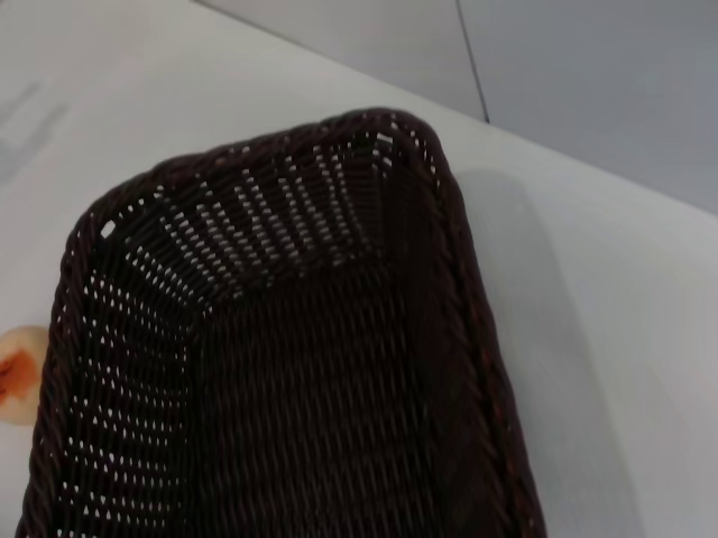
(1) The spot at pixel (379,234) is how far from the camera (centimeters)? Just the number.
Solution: 39.2
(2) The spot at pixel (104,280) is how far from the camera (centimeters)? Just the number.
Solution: 35.5
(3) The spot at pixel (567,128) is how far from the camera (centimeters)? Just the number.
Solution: 37.7
